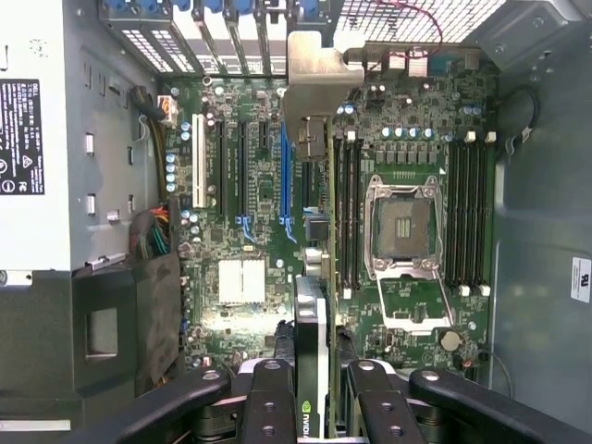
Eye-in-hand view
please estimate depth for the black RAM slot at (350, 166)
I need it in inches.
13.8 inches
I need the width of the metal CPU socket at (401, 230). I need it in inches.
2.1 inches
